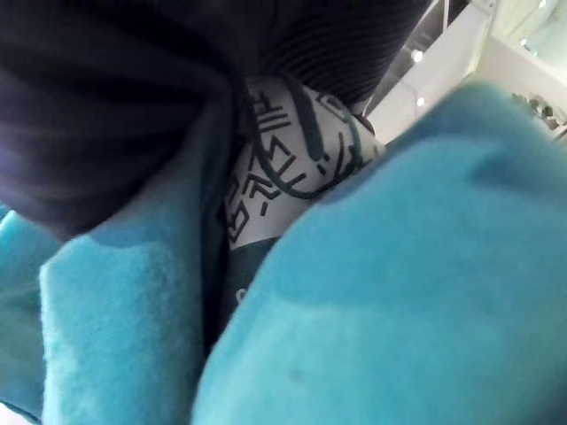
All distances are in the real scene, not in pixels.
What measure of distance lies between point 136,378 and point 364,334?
0.041 m

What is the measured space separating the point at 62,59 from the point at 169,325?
0.158 ft

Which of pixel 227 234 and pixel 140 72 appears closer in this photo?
pixel 140 72

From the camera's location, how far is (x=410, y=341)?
42mm

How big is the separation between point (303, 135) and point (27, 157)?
0.196 feet

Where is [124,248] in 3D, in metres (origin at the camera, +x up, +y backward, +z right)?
(-0.005, -0.056, -0.032)

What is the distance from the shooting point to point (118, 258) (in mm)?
56

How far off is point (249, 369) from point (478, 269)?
0.139 ft

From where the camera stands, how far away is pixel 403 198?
0.051 m

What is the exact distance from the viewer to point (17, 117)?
0.046 meters

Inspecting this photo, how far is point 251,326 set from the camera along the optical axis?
52 mm

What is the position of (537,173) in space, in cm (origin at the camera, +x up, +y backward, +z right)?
(0.9, -4.9, 4.8)

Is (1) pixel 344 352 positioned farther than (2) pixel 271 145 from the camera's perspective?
No

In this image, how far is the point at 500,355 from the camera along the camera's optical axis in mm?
38

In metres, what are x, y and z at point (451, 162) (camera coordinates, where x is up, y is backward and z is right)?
(0.012, -0.052, 0.034)

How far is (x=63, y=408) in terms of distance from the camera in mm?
50

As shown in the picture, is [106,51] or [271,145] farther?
[271,145]

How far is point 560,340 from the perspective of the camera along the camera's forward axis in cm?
3.6

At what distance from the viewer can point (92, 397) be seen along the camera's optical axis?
0.049 meters
